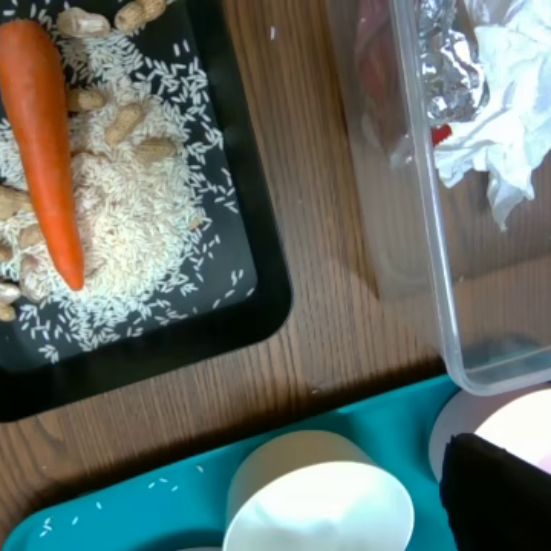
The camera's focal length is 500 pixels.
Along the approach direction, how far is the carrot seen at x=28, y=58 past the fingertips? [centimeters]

Approx. 17.7 centimeters.

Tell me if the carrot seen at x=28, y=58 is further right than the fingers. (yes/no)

No.

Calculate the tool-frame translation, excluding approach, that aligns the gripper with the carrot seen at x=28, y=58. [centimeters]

Left 8.3 centimeters; up 6.2 centimeters.

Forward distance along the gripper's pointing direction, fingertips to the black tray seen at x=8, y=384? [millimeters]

Approx. 162 millimeters.

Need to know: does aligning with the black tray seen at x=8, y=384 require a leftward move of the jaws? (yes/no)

Yes.

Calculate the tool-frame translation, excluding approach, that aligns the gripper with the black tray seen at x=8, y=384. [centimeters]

Left 11.7 centimeters; down 11.2 centimeters.

